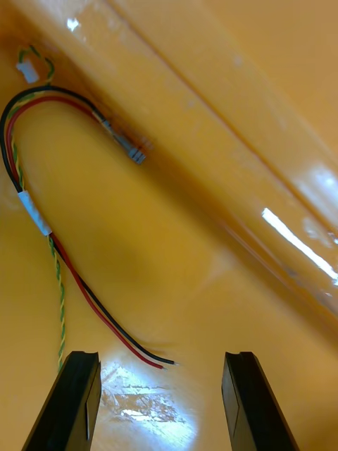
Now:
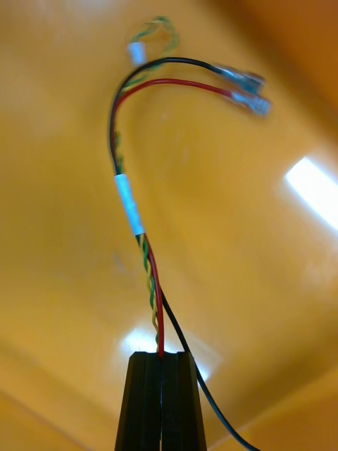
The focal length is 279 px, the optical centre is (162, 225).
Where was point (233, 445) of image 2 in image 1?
out of view
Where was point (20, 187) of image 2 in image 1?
[16, 345]
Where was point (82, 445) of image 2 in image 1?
out of view
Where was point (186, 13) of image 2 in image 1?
[165, 221]
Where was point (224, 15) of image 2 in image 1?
[196, 224]
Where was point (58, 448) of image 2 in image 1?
out of view
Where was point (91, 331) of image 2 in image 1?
out of view
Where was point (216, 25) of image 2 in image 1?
[190, 230]
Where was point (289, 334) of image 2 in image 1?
out of view
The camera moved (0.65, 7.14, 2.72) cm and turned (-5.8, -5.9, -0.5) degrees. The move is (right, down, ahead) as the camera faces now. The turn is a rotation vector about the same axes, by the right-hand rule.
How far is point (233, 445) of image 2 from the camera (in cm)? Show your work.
Match in image 1: out of view, so can't triangulate
Depth by eye ~ 19.3 cm
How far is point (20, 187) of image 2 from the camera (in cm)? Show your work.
Match in image 1: (16, 345)
Lens distortion: small
With the camera's turn undone = (16, 345) rotated by (5.8, 5.9, 0.5) degrees = (54, 307)
Shift in y = 307 - 187 = 120 px
Pixels from centre = 307 - 225 = 82 px
Depth = (focal length * move down - pixels from centre * move ahead) / shift = (279 * 7.14 - 82 * 2.72) / 120 = (1992.06 - 223.04) / 120 = 1769.02 / 120 = 14.7 cm
